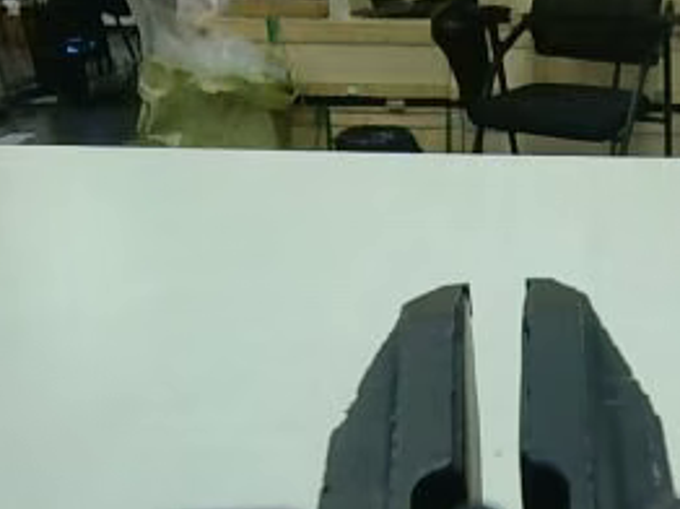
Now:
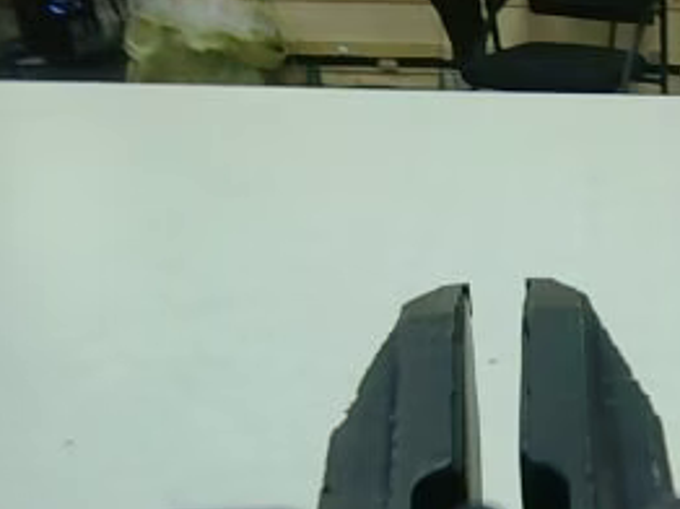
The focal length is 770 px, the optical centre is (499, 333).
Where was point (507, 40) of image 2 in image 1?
[513, 81]
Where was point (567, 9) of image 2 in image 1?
[572, 50]
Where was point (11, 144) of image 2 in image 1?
[26, 210]
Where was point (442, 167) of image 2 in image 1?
[449, 235]
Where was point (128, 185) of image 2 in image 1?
[140, 256]
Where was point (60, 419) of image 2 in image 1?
out of view
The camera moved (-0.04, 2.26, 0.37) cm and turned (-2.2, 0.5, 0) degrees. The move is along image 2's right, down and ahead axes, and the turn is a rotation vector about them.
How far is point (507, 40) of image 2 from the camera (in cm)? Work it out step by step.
Same point in image 1: (513, 81)
Lens distortion: small
Corrected for the turn = (513, 81) rotated by (2.2, -0.5, 0) degrees = (506, 48)
Disparity in y = 48 − 40 = 8 px, too small to triangulate
Depth ≈ 272.0 cm
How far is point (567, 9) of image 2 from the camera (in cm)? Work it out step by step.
Same point in image 1: (572, 50)
Lens distortion: small
Corrected for the turn = (572, 50) rotated by (2.2, -0.5, 0) degrees = (566, 16)
Disparity in y = 16 − 9 = 7 px, too small to triangulate
Depth ≈ 259.5 cm
